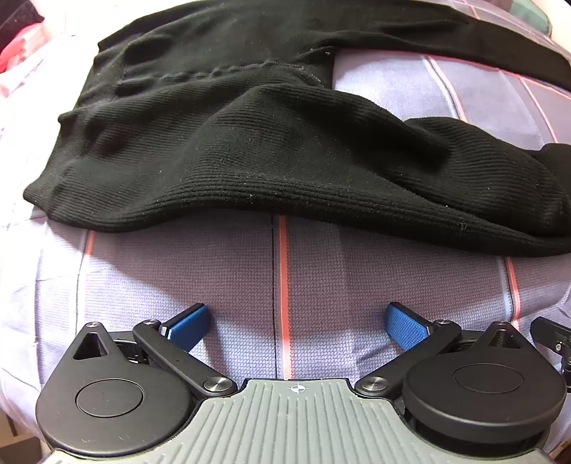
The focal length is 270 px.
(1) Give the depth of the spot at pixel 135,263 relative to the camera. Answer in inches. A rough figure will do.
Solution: 6 in
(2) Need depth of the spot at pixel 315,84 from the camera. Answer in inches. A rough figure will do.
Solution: 7 in
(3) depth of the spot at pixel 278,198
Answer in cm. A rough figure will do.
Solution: 12 cm
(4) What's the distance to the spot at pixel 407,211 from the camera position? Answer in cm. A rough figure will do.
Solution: 13 cm
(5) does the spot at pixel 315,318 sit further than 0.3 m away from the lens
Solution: no
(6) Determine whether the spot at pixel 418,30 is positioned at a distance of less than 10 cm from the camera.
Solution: no
